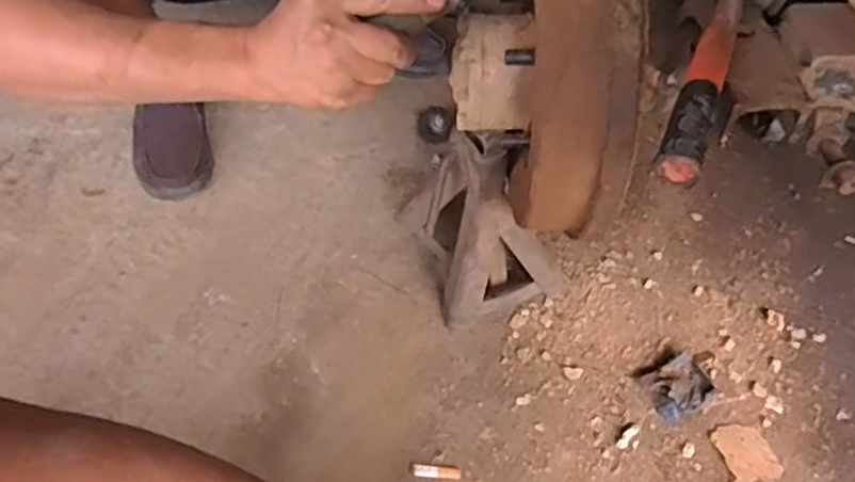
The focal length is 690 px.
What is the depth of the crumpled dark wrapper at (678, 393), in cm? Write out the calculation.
Edge pixels: (655, 411), (710, 376)
True size ~ 7.5 cm
Size in pixels = sqrt((710 - 655)**2 + (411 - 376)**2) = 65 px
Depth = focal length * true size / size in pixels = 690 * 7.5 / 65 = 79.6 cm
